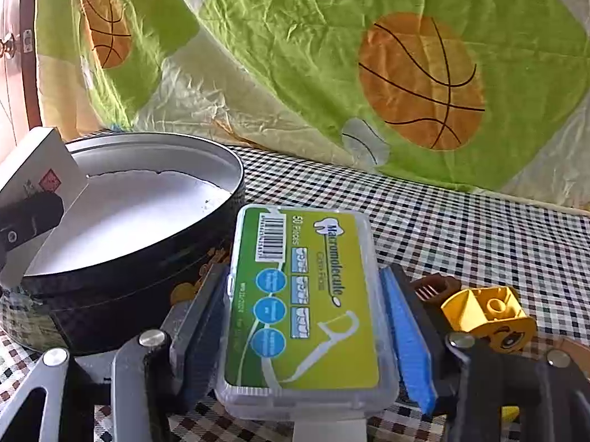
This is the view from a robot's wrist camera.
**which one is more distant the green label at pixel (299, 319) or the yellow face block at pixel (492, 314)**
My answer is the yellow face block.

